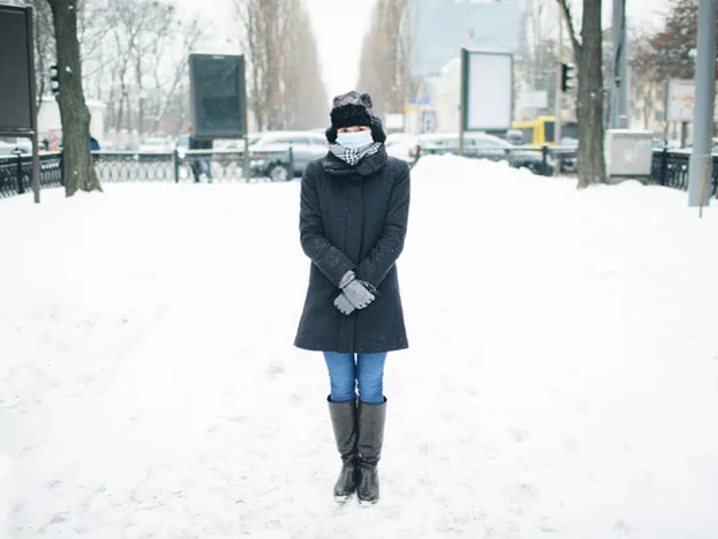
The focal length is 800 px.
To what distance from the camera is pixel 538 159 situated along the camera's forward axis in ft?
89.4

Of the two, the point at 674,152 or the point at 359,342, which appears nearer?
the point at 359,342

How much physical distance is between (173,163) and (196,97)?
3252 millimetres

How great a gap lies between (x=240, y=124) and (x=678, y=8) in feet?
69.2

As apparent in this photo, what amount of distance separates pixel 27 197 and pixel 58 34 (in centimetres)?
336

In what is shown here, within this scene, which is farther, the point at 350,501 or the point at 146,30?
the point at 146,30

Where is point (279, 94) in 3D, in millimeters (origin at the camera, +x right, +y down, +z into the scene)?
(-4706, -10325, 47192)

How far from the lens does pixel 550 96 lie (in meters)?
65.6

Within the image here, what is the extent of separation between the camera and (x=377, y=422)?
392cm

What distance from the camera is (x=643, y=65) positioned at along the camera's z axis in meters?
39.9

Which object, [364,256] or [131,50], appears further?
[131,50]

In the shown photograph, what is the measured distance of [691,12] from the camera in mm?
33614

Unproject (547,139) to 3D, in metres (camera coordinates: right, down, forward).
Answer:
(12.46, -8.59, 52.65)

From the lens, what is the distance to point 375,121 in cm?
370

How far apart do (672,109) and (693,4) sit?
7.85 m

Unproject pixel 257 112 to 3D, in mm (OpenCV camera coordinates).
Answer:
(-5681, -8821, 44817)

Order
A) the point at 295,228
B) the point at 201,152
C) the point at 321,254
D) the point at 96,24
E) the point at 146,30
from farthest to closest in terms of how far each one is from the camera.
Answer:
the point at 146,30 → the point at 96,24 → the point at 201,152 → the point at 295,228 → the point at 321,254

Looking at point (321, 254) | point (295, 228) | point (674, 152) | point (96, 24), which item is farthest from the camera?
point (96, 24)

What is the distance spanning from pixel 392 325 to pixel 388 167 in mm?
748

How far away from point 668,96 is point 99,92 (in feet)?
127

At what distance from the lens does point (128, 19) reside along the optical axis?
4545cm

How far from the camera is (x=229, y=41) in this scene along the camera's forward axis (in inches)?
1800

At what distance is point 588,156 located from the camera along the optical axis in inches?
674
